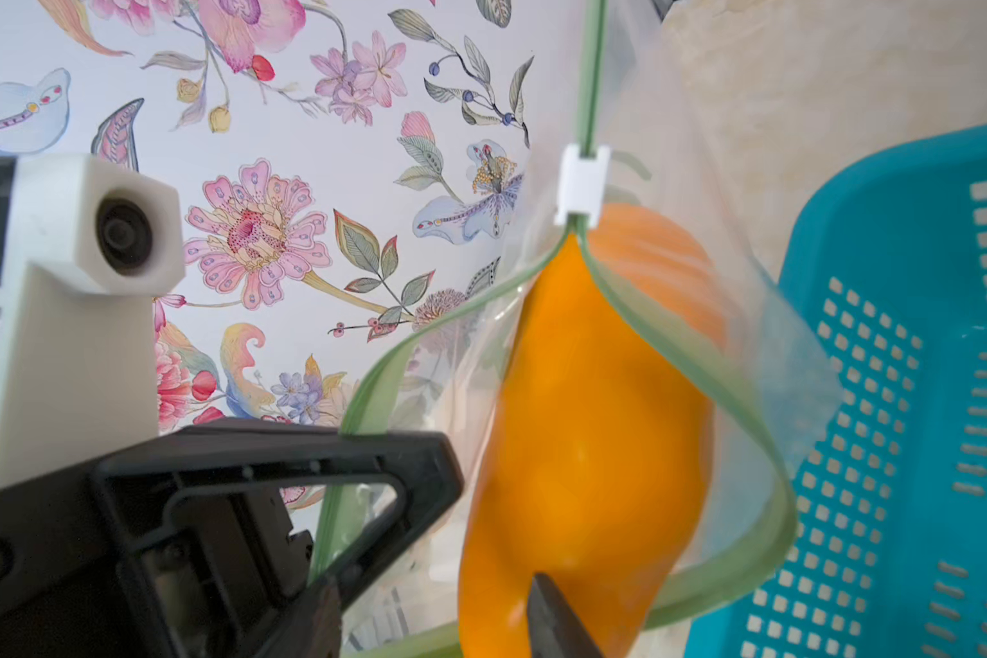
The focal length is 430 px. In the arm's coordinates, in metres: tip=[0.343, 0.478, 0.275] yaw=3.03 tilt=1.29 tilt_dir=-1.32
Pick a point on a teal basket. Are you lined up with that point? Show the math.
Teal basket: pixel (898, 648)
Where the gripper would land, going straight down: (476, 609)
Gap right in the picture ≈ 0.033 m
Gap up in the picture ≈ 0.007 m, after correcting for the viewing angle (in raw pixels, the point is below the landing spot)
Picture right, in the arm's axes = (cos(yaw), sin(yaw)) = (cos(3.03), sin(3.03)) = (-0.994, 0.111)
Picture up, in the arm's axes = (-sin(yaw), cos(yaw)) = (-0.111, -0.994)
Move = gap right · picture right + gap up · picture up = 0.033 · (-0.994, 0.111) + 0.007 · (-0.111, -0.994) = (-0.034, -0.003) m
New position = tip + move = (0.343, 0.478) + (-0.034, -0.003) = (0.309, 0.475) m
Distance to move = √((-0.034)² + (-0.003)²) = 0.034 m
Lined up (within 0.02 m)? 0.034 ≥ 0.02, so no
